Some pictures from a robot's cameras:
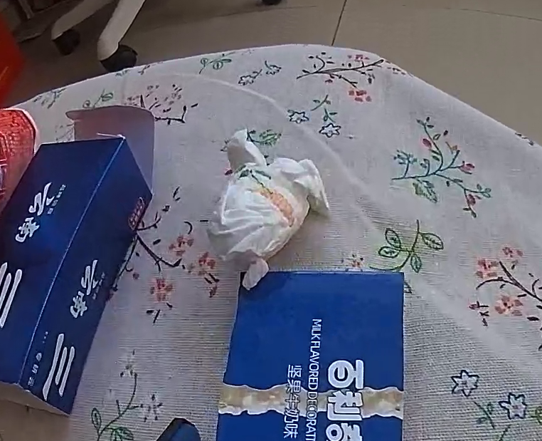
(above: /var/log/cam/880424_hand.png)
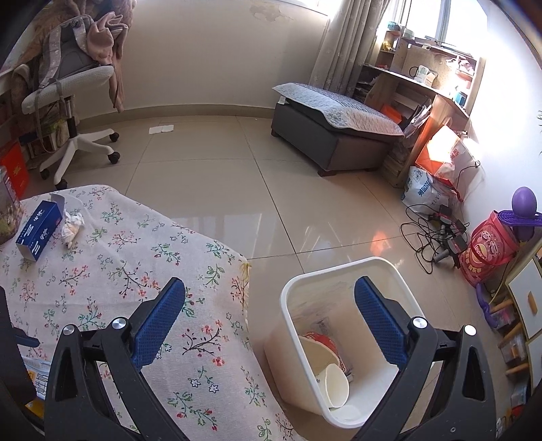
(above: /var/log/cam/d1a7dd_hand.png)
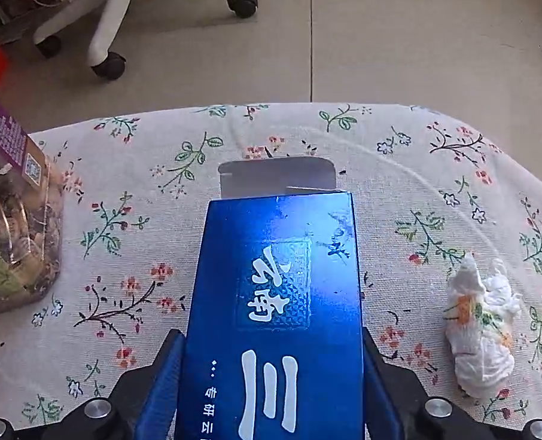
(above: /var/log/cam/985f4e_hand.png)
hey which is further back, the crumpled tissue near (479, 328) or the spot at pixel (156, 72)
the spot at pixel (156, 72)
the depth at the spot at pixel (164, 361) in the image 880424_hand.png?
6.0 inches
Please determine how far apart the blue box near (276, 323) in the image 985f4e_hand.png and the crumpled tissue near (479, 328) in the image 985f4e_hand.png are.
3.2 inches
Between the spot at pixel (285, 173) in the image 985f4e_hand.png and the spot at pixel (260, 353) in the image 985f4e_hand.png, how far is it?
3.1 inches
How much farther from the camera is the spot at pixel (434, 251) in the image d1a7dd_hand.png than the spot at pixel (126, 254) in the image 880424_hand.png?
23.7 inches
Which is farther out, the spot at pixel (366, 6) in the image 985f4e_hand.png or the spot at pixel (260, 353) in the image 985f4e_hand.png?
the spot at pixel (366, 6) in the image 985f4e_hand.png
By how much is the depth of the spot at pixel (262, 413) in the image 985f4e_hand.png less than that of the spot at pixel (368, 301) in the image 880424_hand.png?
1.5 inches
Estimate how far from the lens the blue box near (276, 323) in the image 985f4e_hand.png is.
4.2 inches
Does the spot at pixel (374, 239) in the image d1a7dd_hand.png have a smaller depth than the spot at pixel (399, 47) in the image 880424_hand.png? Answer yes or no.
no
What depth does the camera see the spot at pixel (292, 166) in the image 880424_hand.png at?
6.2 inches
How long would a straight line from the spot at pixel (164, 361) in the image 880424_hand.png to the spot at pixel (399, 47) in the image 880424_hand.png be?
25.4 inches
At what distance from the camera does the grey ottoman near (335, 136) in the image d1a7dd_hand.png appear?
34.0 inches
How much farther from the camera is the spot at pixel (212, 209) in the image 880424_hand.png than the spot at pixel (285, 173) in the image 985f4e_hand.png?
1.2 inches
